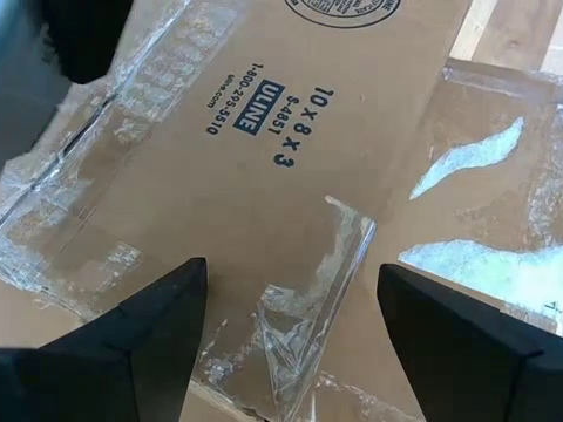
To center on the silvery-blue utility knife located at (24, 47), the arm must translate left.
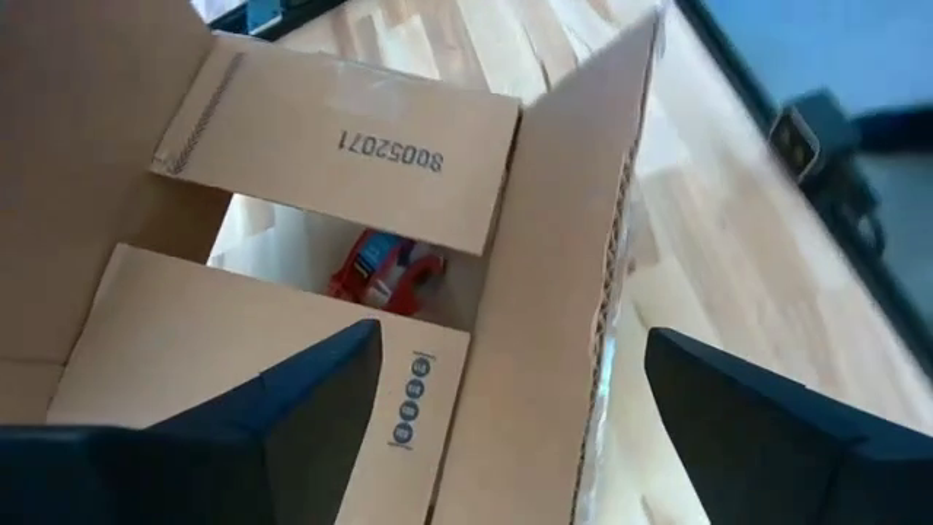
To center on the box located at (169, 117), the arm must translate left.
